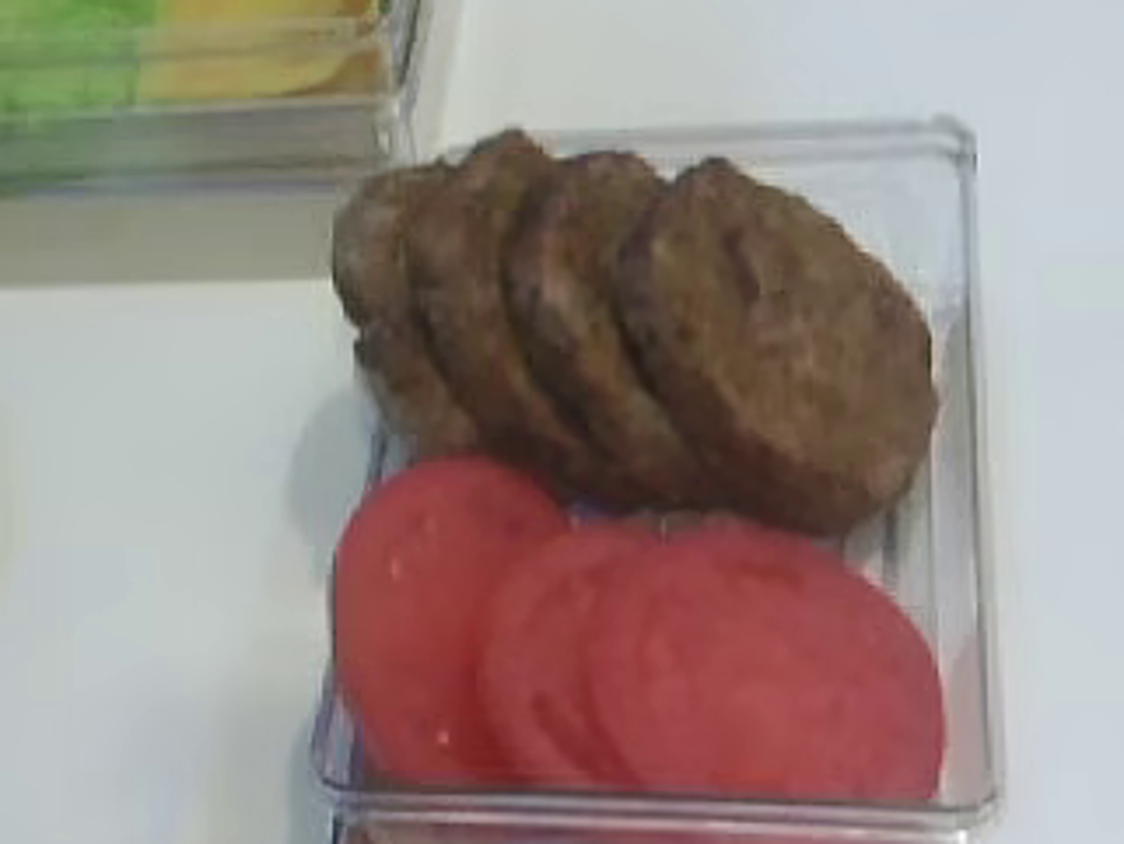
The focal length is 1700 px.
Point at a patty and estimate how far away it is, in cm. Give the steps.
Pixel: (782, 348)
Endpoints: (669, 187), (893, 500)
Apparent size = sqrt((893 - 669)^2 + (500 - 187)^2) = 385 px
Actual size ≈ 9.0 cm
Depth = focal length * actual size / apparent size = 1700 * 9.0 / 385 = 39.7 cm
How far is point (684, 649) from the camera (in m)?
0.36
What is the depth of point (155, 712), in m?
0.41
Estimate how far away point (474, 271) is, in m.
0.38
